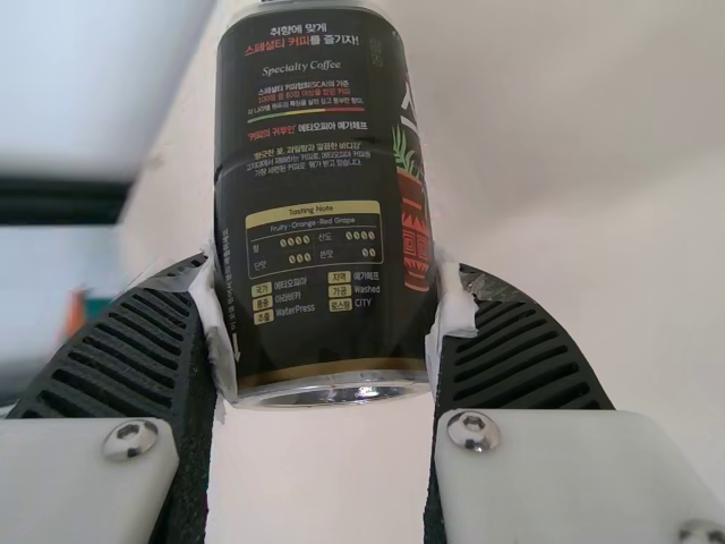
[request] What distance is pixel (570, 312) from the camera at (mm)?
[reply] 174mm
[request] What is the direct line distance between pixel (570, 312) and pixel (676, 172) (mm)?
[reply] 61mm
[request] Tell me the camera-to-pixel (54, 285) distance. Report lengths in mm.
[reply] 753mm
